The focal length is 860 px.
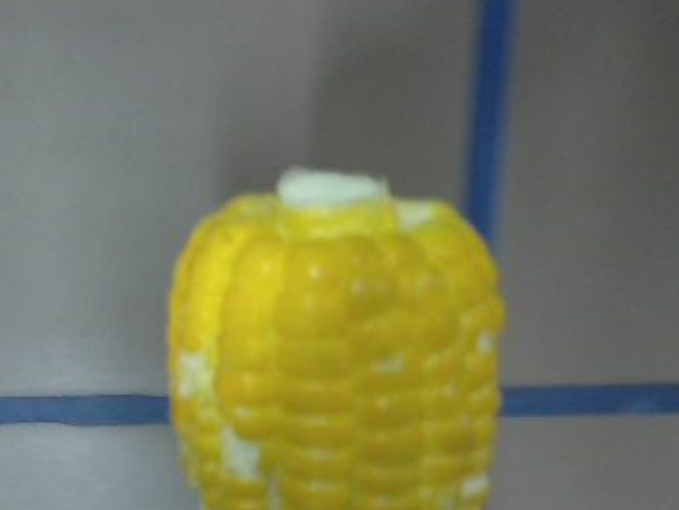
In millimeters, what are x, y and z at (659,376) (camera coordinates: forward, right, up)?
(269, 95, -36)

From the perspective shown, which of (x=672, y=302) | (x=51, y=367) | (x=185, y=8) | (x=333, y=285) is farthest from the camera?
(x=672, y=302)

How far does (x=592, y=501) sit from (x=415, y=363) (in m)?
0.18

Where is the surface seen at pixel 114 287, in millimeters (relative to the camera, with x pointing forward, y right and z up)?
(238, -63, -9)

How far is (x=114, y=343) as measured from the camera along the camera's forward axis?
0.24 meters

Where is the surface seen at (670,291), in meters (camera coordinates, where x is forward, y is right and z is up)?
(0.262, 0.096, -0.010)

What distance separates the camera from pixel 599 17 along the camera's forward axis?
9.34 inches

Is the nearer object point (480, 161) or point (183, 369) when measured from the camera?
point (183, 369)

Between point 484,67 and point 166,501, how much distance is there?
0.515ft

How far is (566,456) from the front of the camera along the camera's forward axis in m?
0.27

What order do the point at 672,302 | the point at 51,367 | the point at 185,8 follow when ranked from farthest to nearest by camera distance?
the point at 672,302
the point at 51,367
the point at 185,8

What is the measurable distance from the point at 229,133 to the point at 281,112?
1.5cm

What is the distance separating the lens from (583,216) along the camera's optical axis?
0.25 m

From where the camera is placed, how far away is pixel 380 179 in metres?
0.24

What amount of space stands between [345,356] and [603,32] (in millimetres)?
161

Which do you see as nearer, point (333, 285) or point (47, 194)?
point (333, 285)

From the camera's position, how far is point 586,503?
0.915ft

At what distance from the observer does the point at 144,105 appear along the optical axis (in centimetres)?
22.6

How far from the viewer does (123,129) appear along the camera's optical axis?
227 mm

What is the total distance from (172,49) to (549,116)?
10.5cm

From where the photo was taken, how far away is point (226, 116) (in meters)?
0.23

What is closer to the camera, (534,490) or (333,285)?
(333,285)
